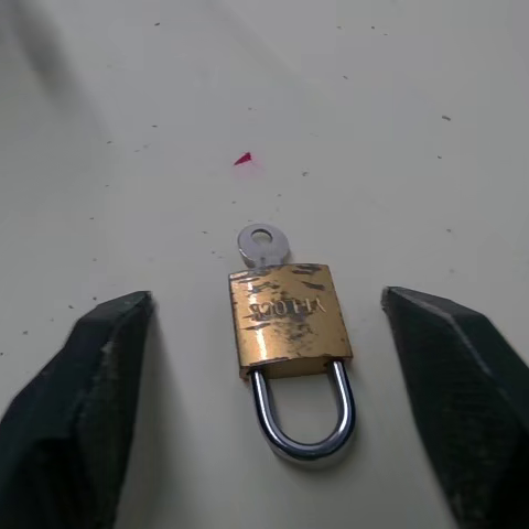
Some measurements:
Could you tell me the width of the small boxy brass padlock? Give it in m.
about 0.024 meters
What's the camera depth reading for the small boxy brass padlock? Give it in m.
about 0.096 meters
